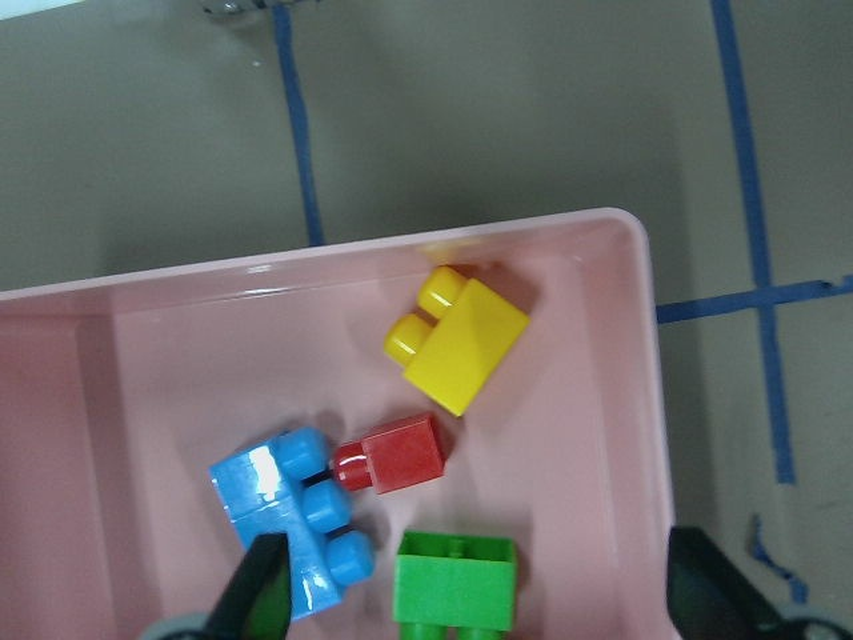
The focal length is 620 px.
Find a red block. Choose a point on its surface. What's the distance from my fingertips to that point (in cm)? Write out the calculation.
Where the fingertips would meet: at (474, 543), depth: about 16.0 cm
Red block: at (401, 456), depth: about 32.6 cm
Forward = object depth - fingertip depth = 32.6 - 16.0 = 16.6 cm
Right of the fingertips: about -2.6 cm
Down from the fingertips: about 1.4 cm
Straight-line distance = sqrt(forward^2 + right^2 + down^2) = sqrt(16.6^2 + (-2.6)^2 + 1.4^2) = 16.9 cm
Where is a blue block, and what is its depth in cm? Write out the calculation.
Pixel: (268, 496)
Edge pixels: (261, 442), (332, 606)
Size in pixels = sqrt((332 - 261)^2 + (606 - 442)^2) = 179 px
True size: about 9.5 cm
Distance = focal length * true size / size in pixels = 620 * 9.5 / 179 = 32.9 cm
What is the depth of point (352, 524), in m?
0.361
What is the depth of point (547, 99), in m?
0.342
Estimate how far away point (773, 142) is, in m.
0.333
